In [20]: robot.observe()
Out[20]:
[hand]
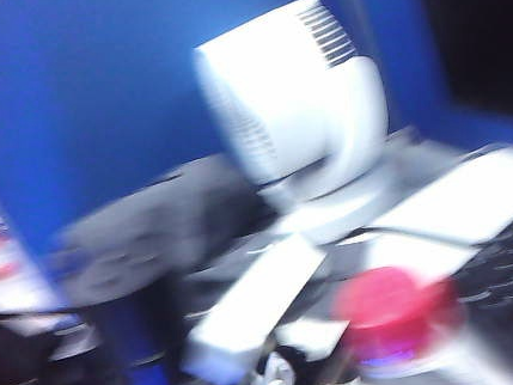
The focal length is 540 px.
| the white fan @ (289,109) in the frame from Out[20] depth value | 0.589 m |
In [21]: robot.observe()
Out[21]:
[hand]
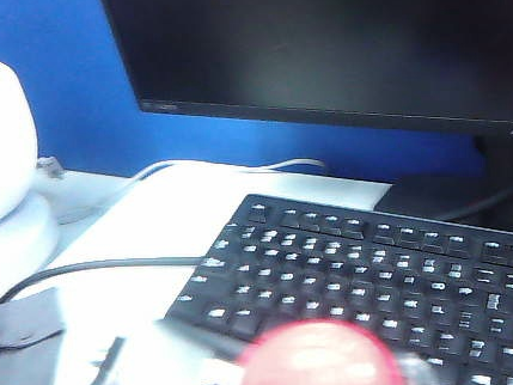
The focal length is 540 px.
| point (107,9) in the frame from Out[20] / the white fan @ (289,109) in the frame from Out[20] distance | 0.262 m |
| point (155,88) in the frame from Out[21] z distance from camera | 0.419 m |
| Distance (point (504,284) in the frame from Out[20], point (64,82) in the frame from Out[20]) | 0.535 m |
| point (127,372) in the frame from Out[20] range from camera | 0.313 m |
